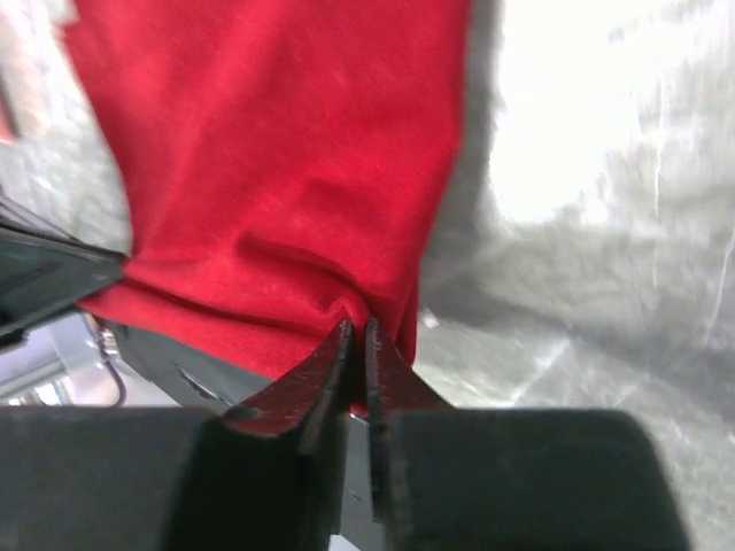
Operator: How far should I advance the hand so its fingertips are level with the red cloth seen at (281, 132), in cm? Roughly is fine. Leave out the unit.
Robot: 9
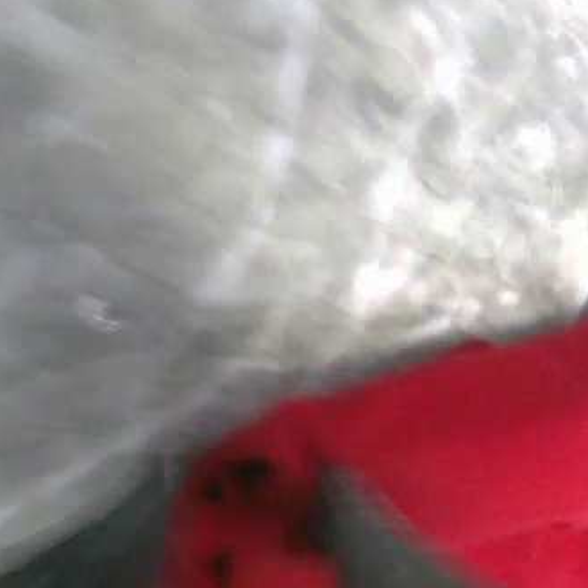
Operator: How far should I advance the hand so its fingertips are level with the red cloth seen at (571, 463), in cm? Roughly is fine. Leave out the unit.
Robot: 3
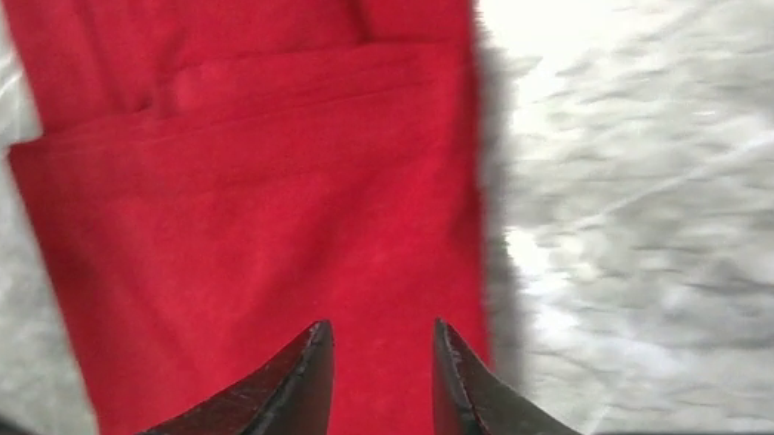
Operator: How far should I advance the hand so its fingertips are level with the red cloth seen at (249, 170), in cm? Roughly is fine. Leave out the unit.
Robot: 9
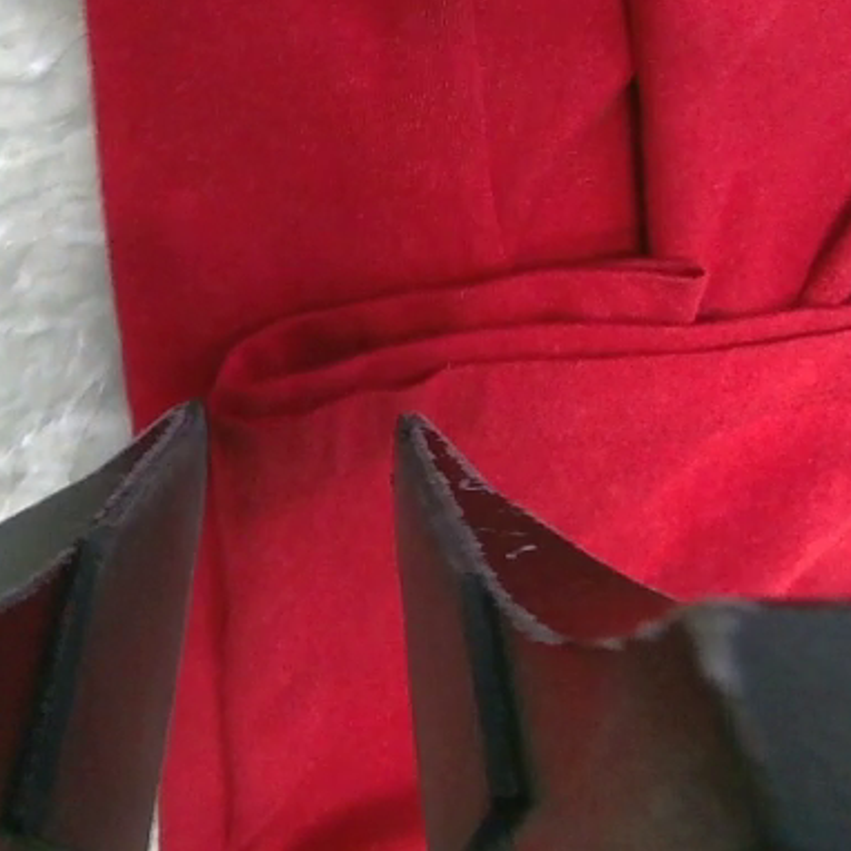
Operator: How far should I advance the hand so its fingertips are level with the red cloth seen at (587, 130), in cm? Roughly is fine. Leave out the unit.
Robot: 6
